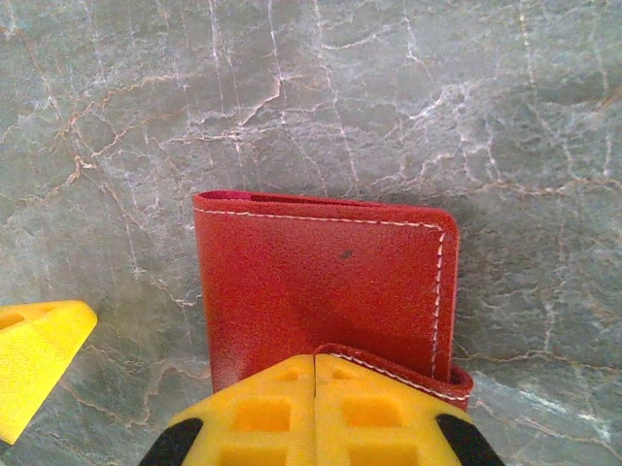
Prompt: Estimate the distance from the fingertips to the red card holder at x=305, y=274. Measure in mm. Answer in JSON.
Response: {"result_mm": 24}

